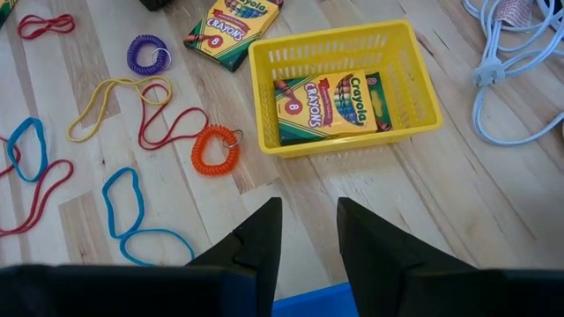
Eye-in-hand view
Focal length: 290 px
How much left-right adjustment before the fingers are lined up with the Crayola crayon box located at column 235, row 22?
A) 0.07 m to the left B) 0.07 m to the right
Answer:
A)
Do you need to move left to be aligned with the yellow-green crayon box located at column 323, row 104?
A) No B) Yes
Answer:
A)
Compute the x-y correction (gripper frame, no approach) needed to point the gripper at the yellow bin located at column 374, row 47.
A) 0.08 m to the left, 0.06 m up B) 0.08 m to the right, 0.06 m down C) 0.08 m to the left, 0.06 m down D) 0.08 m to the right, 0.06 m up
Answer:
D)
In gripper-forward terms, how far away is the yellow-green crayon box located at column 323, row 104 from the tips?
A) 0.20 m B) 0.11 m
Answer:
A)
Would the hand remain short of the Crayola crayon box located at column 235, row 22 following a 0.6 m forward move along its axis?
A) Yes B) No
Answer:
B)
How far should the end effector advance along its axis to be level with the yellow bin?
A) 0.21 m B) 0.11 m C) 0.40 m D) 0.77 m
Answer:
A)
